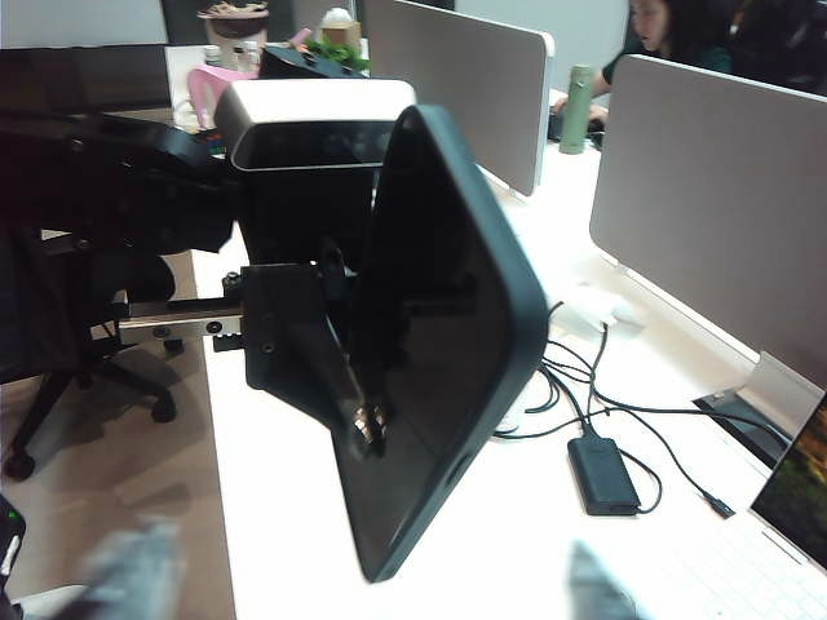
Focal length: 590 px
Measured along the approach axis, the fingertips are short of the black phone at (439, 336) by 0.063 m.
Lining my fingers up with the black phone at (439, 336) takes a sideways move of 0.012 m right.
